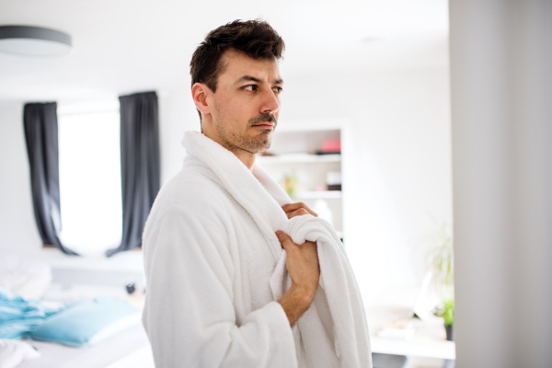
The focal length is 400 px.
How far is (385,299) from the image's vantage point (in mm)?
3096

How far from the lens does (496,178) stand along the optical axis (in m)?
0.71

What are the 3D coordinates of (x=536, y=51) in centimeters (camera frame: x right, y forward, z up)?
(45, 68, 23)

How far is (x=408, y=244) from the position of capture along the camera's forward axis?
157 inches

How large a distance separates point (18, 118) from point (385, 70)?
16.5ft

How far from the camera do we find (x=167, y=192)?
2.94ft

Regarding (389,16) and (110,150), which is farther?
(110,150)

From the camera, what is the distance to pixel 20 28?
2.78 m

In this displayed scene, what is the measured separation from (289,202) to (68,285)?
5.08 m

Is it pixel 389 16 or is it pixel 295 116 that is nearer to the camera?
pixel 389 16

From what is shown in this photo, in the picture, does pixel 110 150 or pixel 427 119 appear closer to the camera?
pixel 427 119

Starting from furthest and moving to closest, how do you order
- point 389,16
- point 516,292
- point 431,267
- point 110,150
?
1. point 110,150
2. point 431,267
3. point 389,16
4. point 516,292

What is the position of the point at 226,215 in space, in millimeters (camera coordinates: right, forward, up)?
(-113, 912, -73)

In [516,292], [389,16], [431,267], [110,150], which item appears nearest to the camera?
[516,292]

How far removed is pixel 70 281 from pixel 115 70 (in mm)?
3035

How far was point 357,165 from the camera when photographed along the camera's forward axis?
4.14 metres

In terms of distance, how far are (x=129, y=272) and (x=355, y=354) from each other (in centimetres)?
461

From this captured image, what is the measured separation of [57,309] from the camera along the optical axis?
3.20 m

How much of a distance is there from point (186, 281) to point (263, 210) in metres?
0.30

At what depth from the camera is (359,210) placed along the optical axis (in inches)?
163

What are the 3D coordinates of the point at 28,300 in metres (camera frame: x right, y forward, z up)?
(-2.15, 3.44, -1.01)

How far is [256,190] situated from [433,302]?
7.54 ft

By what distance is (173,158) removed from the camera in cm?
494
